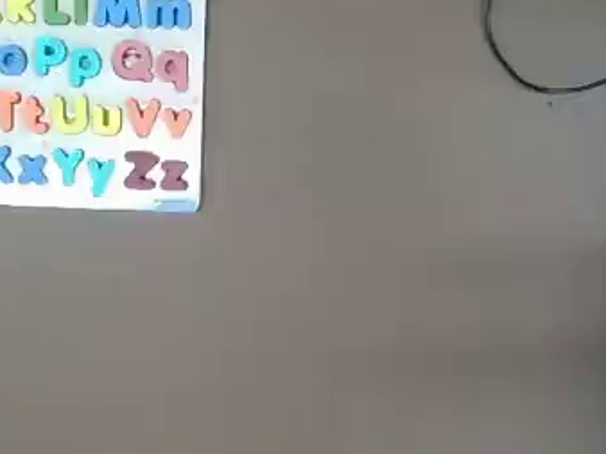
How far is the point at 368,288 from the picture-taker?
0.627 metres

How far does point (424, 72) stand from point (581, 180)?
0.168 meters

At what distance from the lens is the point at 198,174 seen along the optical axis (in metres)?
0.619

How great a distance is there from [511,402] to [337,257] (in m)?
0.210

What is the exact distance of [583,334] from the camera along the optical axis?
0.632 metres

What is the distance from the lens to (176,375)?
2.060 ft

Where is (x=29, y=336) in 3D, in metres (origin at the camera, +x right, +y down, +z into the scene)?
(-0.252, 0.101, 0.624)

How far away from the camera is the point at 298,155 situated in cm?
62.1

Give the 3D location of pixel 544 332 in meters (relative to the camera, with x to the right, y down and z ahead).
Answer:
(0.219, 0.097, 0.631)

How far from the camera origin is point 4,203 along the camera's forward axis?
61.8 cm

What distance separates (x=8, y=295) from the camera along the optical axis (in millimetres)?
622

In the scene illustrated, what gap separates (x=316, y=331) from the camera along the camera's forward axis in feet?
2.061

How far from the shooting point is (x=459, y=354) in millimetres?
631

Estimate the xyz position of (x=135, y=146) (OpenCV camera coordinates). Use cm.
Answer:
(-14.7, -7.0, 61.7)

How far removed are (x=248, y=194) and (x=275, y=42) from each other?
0.433 ft

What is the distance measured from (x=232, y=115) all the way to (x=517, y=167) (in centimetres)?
25.4

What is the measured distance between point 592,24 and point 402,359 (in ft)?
1.091

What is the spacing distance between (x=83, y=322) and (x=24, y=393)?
0.090m
